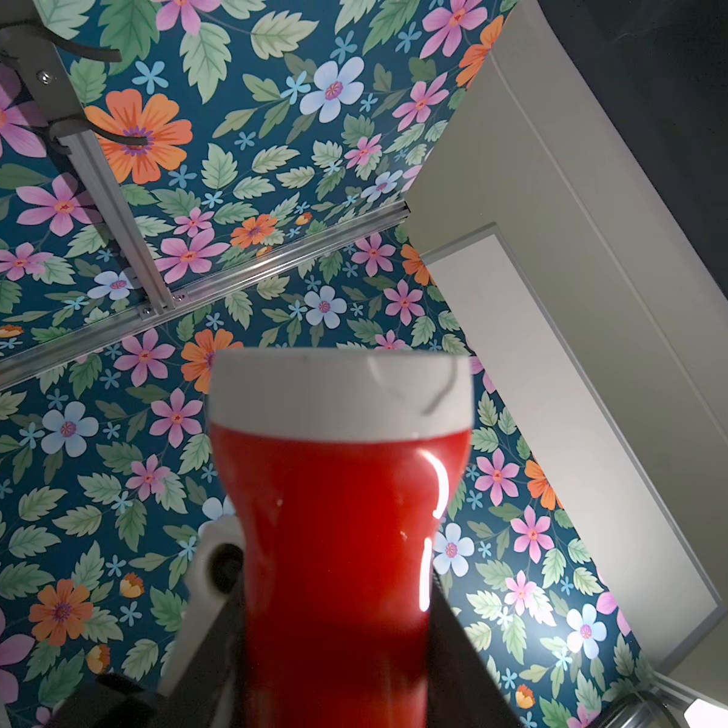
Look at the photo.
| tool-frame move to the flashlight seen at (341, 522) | Left 0.00 m, up 0.04 m and back 0.01 m |
